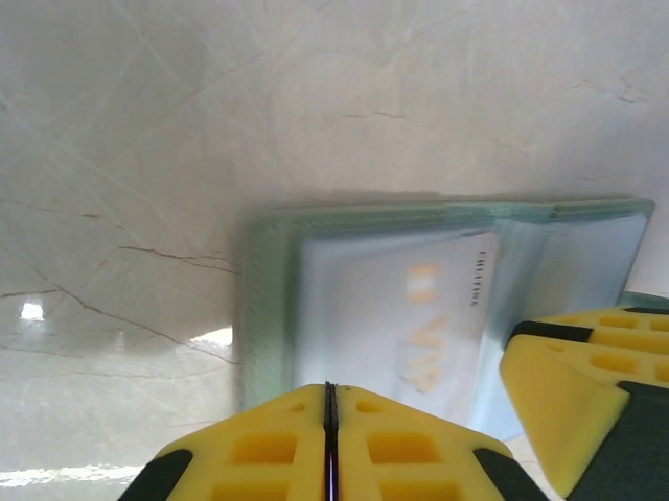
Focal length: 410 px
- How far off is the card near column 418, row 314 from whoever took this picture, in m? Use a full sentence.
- The card near column 418, row 314 sits 0.13 m from the camera.
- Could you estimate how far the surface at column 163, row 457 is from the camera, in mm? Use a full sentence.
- From the lens, the surface at column 163, row 457 is about 60 mm away.
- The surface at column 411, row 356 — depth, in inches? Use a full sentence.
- The camera is separated from the surface at column 411, row 356 by 5 in.
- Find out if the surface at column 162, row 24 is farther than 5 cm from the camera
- yes
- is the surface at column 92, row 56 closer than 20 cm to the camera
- yes
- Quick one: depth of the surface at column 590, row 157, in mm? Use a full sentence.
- Looking through the camera, the surface at column 590, row 157 is about 138 mm away.
